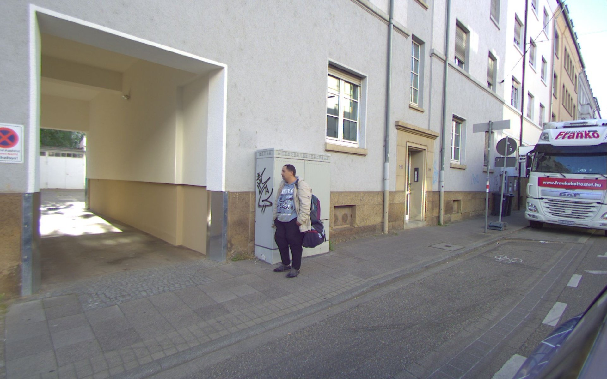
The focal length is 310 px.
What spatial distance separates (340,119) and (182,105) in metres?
3.47

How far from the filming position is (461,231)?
29.1 ft

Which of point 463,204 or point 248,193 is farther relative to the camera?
point 463,204

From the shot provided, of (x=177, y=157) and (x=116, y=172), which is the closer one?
(x=177, y=157)

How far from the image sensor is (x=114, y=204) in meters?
9.84

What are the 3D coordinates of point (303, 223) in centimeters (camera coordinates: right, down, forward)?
(6, 51, 444)

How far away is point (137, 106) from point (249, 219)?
484 cm

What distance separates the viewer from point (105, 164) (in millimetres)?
10493

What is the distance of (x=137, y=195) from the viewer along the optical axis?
8168 millimetres

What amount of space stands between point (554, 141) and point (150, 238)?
494 inches

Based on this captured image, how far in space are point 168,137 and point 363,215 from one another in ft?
15.6

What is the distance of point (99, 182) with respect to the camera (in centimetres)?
1149

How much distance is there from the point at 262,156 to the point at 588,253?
7591mm

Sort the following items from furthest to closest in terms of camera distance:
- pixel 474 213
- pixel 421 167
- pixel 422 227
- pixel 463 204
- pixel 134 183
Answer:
pixel 474 213
pixel 463 204
pixel 421 167
pixel 422 227
pixel 134 183

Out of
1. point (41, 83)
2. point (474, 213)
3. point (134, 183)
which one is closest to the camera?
point (41, 83)

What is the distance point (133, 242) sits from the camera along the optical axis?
629cm

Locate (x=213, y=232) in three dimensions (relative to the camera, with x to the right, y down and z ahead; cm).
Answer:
(-142, 74, 518)

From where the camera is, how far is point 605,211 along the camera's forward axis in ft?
31.1

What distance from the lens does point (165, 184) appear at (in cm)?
676

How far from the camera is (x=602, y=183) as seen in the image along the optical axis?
31.2 ft

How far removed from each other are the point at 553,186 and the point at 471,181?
110 inches

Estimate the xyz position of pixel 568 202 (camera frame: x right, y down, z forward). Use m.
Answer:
(8.68, 0.53, 10.11)

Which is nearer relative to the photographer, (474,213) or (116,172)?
(116,172)
